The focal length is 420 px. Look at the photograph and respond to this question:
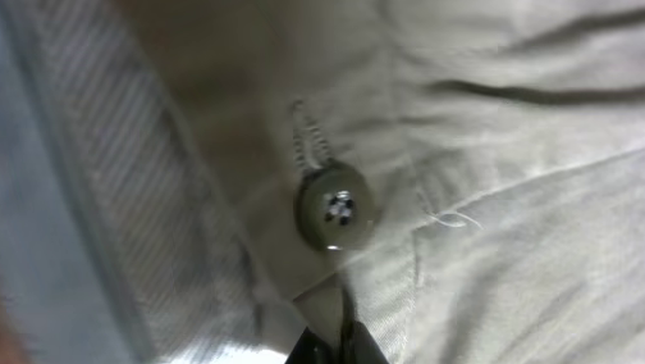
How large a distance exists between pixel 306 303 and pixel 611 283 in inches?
4.85

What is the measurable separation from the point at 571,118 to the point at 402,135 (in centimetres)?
5.8

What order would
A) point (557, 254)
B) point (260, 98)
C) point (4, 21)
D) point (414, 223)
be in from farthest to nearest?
1. point (557, 254)
2. point (414, 223)
3. point (260, 98)
4. point (4, 21)

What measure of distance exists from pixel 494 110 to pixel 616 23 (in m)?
0.049

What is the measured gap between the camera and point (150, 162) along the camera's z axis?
0.088m

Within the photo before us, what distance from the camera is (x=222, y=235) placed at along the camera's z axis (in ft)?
0.311

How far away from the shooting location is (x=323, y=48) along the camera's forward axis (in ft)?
0.315

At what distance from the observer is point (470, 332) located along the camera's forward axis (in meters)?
0.133

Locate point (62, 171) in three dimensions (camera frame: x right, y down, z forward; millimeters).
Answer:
(-52, -2, 84)

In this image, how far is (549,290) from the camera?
14.1cm

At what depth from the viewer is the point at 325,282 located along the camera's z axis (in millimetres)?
108

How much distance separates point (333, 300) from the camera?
10.9 centimetres

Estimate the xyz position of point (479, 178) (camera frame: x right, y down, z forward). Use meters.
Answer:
(0.045, -0.001, 0.117)

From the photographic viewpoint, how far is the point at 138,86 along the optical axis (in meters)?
0.083

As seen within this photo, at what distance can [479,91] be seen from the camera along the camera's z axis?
0.115 meters

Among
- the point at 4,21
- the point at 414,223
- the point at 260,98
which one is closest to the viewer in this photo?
the point at 4,21

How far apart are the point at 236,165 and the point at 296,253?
0.026m

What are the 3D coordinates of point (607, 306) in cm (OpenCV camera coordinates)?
(11.0, 4.8, 15.5)

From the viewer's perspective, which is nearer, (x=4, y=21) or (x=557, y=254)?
(x=4, y=21)

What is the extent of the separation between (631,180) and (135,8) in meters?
0.160

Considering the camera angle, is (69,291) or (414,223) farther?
(414,223)

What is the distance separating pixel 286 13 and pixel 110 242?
0.203 feet
